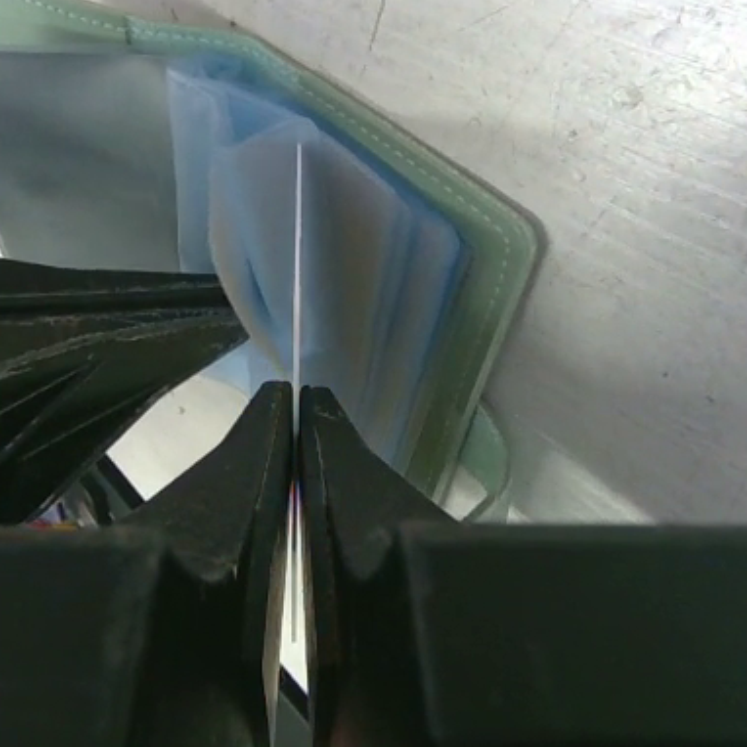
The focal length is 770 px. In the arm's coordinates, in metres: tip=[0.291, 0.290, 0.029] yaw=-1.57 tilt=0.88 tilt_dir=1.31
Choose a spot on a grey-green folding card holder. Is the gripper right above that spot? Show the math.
Grey-green folding card holder: at (12, 20)
Where the gripper would land: (373, 352)
Error right in the picture ≈ -0.101 m
Error up in the picture ≈ 0.047 m
Picture right, in the arm's axes = (cos(yaw), sin(yaw)) = (cos(-1.57), sin(-1.57)) = (0.001, -1.000)
Picture up, in the arm's axes = (-sin(yaw), cos(yaw)) = (1.000, 0.001)
Move = error right × picture right + error up × picture up = -0.101 × (0.001, -1.000) + 0.047 × (1.000, 0.001) = (0.047, 0.101) m
New position = tip + move = (0.291, 0.290) + (0.047, 0.101) = (0.338, 0.391) m
Distance to move = √(0.047² + 0.101²) = 0.111 m
Lined up (within 0.02 m)? 0.111 ≥ 0.02, so no
